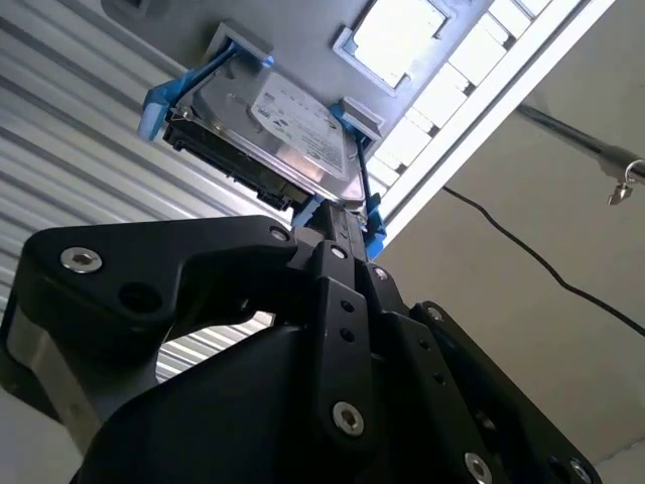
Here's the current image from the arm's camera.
**Question:** What distance is there between pixel (572,103) and the blue bracket at pixel (158,103)? Reply in plain English.
**Answer:** It's about 1257 mm.

**Question:** Does the disk at pixel (287,132) sit beyond the 130 mm mark from the camera? Yes or no?
**Answer:** Yes

**Question:** Tell me which of pixel (572,103) and pixel (332,412) sits nearer to the lens. Reply in plain English.
**Answer:** Pixel (332,412) is nearer.

**Question:** If I'm looking through this camera, how far away is the blue bracket at pixel (158,103)? Reply in plain English.
**Answer:** The camera is 146 mm from the blue bracket at pixel (158,103).

